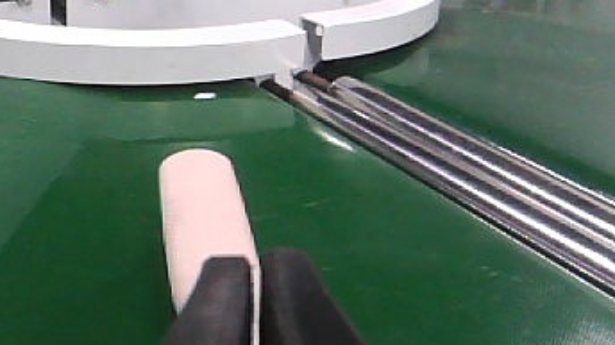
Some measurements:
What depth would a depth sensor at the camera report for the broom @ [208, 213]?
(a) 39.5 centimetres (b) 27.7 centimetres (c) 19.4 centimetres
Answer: a
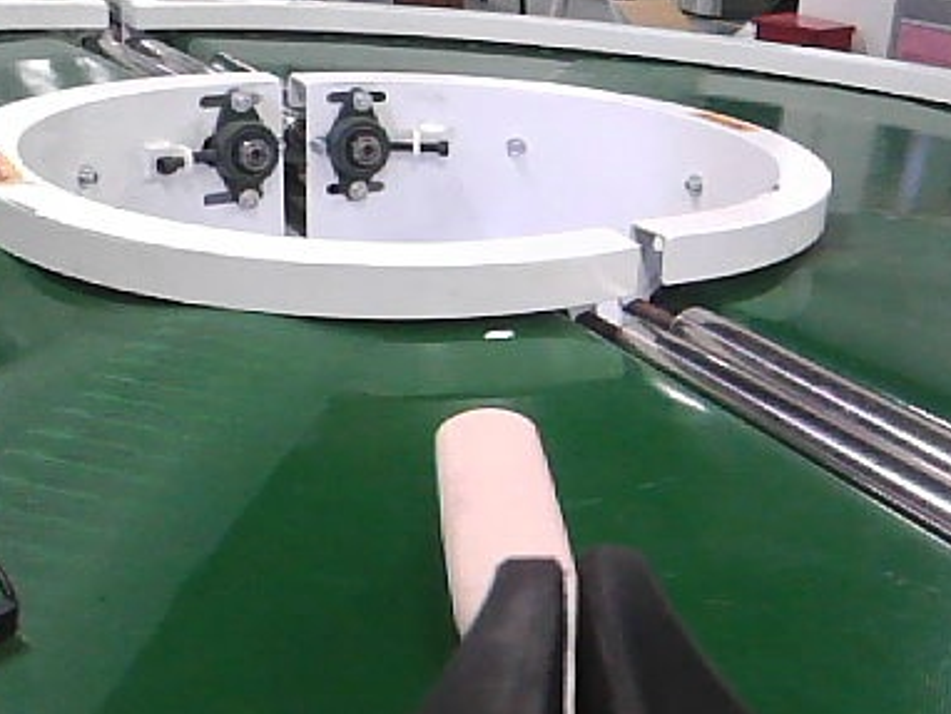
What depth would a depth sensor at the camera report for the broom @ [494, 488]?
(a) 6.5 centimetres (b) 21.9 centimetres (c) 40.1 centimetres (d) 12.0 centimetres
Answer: c
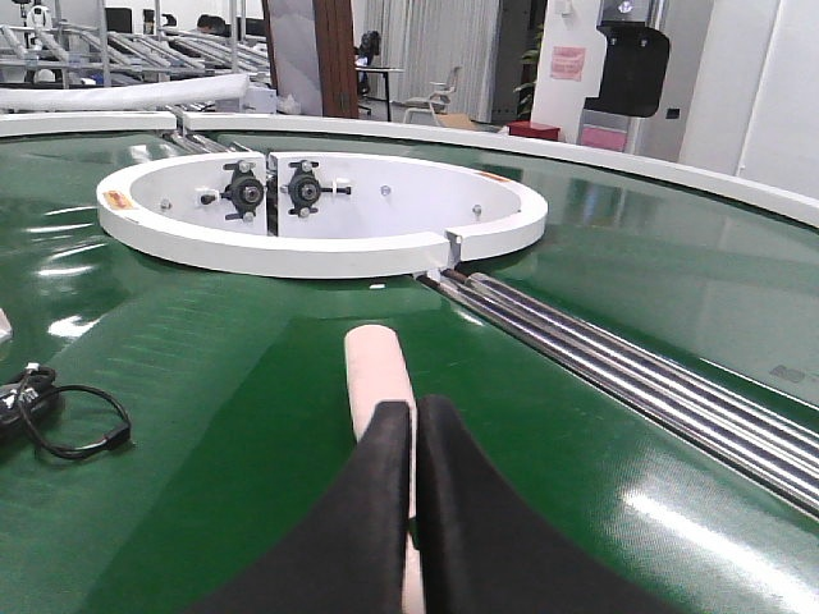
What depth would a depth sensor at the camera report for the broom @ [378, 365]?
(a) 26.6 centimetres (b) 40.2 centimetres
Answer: b
